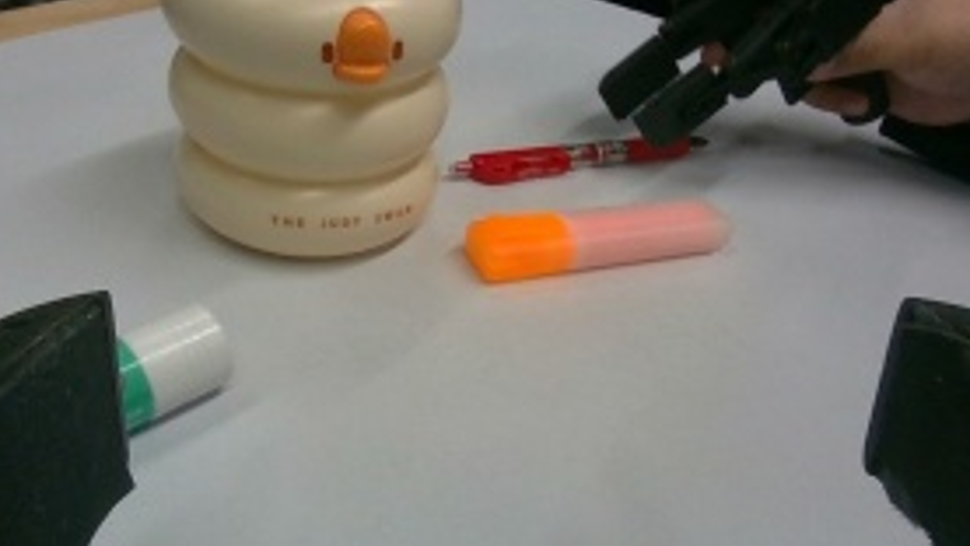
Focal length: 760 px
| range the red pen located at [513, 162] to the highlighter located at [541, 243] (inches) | 3.0 |
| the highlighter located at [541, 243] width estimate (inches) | 0.9 |
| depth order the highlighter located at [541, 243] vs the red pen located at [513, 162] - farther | red pen |
